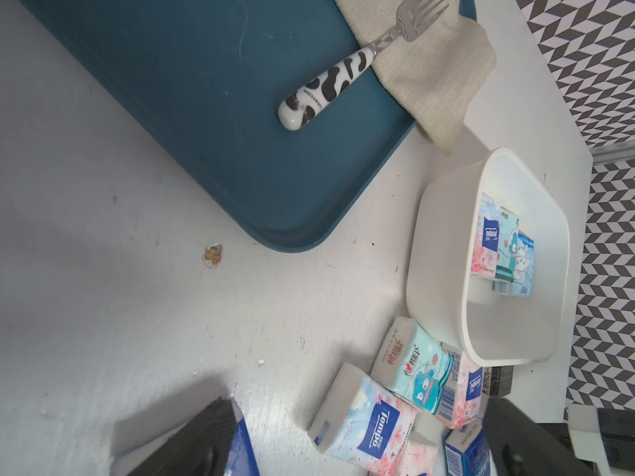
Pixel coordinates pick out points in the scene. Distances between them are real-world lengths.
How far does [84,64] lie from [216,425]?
0.443ft

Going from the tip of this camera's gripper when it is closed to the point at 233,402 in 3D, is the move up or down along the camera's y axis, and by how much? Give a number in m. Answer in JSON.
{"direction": "down", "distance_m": 0.035}

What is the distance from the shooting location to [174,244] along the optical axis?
0.14 meters

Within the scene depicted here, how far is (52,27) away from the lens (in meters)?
0.11

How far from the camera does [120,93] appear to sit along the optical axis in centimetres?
12.2

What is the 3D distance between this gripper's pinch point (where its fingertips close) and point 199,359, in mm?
91

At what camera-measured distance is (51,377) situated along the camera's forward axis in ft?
0.39

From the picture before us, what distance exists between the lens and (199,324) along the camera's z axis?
0.15m

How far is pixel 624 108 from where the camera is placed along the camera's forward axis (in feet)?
1.64

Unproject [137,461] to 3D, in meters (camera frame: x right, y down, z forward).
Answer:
(-0.086, 0.100, 0.131)

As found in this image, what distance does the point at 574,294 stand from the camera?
57.1 cm

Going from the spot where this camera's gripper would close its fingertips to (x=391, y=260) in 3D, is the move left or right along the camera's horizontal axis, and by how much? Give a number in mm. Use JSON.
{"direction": "right", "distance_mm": 57}

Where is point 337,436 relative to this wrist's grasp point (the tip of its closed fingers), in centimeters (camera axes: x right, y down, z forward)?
(0.5, 7.3, 8.5)

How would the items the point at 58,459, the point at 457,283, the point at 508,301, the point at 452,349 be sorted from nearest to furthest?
the point at 58,459, the point at 457,283, the point at 452,349, the point at 508,301

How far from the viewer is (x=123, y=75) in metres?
0.13

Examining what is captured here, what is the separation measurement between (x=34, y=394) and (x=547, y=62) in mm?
710

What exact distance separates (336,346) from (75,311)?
0.485ft

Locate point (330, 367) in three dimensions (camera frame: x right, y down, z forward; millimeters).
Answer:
(10, 91, 195)

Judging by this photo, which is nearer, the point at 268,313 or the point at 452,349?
the point at 268,313

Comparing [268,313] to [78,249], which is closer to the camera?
[78,249]

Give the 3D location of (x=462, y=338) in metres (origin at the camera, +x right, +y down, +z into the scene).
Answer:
(0.109, 0.070, 0.187)

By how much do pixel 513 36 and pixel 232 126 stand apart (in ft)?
1.37

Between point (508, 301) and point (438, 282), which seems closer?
point (438, 282)

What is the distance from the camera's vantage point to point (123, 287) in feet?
0.43

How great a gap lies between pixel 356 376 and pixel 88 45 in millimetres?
217

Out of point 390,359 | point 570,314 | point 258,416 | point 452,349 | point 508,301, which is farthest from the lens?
point 570,314
